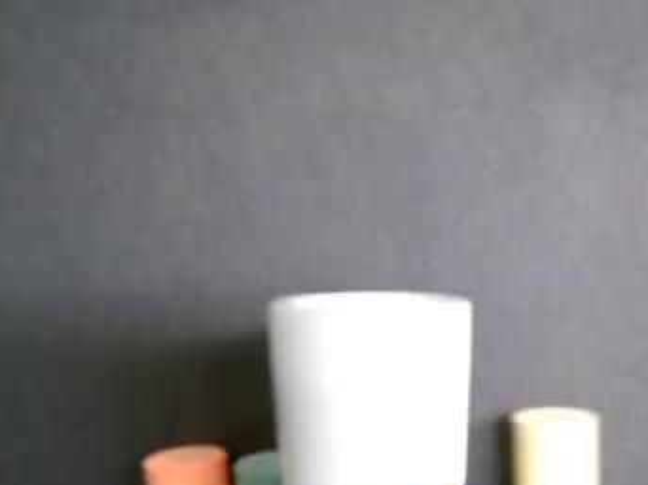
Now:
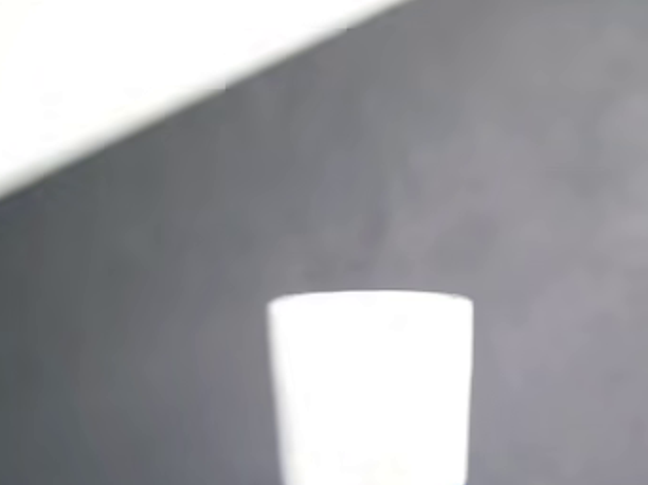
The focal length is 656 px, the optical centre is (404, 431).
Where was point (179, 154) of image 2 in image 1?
out of view
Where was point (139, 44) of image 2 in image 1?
out of view
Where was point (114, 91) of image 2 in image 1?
out of view
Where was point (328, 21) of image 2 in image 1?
out of view
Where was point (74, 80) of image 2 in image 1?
out of view
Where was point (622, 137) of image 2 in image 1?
out of view
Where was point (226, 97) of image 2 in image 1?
out of view
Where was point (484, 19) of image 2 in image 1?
out of view
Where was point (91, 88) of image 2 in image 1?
out of view
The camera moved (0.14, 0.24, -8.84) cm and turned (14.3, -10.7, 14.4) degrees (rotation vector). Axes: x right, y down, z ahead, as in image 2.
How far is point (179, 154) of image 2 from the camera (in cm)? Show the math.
Same point in image 1: out of view, so can't triangulate
Estimated depth ≈ 16.8 cm
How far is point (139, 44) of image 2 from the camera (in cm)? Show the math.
Same point in image 1: out of view, so can't triangulate
Estimated depth ≈ 16.7 cm
